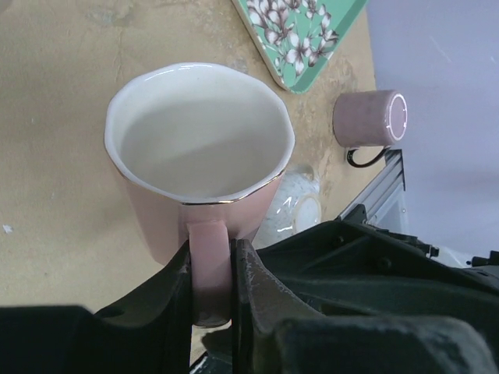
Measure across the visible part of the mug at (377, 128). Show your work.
True size: about 10.9 cm
Endpoints: (333, 128), (405, 128)
Size in the image = 405 - 333 = 72 px
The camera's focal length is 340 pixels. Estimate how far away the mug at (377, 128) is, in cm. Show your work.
Distance = focal length * true size / size in the image = 340 * 10.9 / 72 = 51.5 cm
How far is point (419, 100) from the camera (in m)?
0.64
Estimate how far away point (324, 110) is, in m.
0.52
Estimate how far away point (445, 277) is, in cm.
14.2
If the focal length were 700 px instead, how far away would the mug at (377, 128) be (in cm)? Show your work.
Distance = focal length * true size / size in the image = 700 * 10.9 / 72 = 106.0 cm
